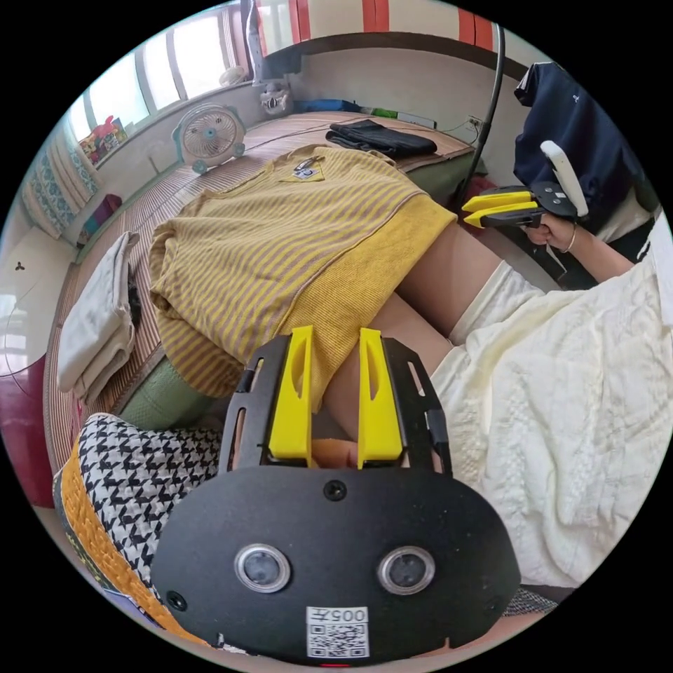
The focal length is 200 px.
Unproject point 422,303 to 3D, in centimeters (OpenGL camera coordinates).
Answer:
(15.8, 6.7, -35.6)

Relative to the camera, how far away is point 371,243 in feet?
0.97

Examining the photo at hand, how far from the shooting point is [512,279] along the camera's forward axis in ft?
0.93

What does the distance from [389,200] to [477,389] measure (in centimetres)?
35.4

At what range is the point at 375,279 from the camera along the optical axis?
0.906 ft

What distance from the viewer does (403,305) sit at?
31.6 centimetres

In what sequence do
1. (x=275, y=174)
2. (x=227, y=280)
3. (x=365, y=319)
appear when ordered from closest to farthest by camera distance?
(x=365, y=319)
(x=227, y=280)
(x=275, y=174)

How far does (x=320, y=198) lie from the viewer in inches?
15.05

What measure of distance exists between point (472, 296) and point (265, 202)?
57.1 centimetres

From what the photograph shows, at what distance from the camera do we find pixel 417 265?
13.03 inches

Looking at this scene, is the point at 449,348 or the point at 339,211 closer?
the point at 449,348

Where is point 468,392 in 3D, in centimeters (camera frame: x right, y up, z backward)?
(16.4, -6.8, -21.5)

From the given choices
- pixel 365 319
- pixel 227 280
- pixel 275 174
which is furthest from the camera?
pixel 275 174

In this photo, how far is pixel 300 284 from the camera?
0.883 feet

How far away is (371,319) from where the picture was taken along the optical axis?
27.0cm

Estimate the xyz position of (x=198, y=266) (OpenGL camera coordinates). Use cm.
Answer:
(-31.5, 16.2, -35.6)

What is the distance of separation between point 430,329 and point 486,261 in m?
0.19

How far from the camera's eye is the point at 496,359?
22.2cm

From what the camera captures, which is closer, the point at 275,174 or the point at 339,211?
the point at 339,211

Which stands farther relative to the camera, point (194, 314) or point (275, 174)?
point (275, 174)

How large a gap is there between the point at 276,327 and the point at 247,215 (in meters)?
0.41

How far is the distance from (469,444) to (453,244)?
1.098 ft

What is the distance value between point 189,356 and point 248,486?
41.0 centimetres
